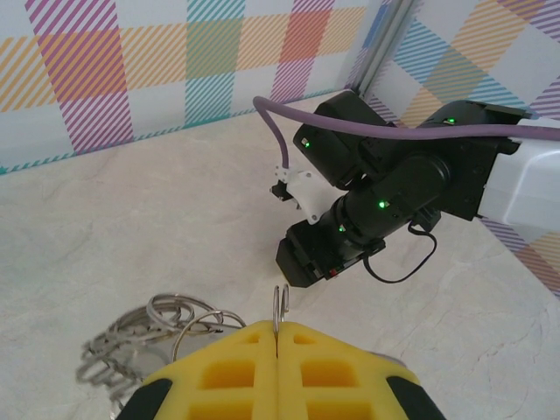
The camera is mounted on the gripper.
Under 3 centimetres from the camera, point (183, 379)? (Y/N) N
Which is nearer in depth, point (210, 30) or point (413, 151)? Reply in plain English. Point (413, 151), I think.
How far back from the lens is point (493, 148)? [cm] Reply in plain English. Estimated at 20.8 centimetres.
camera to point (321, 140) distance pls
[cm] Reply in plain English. Looks like 30.0 centimetres.
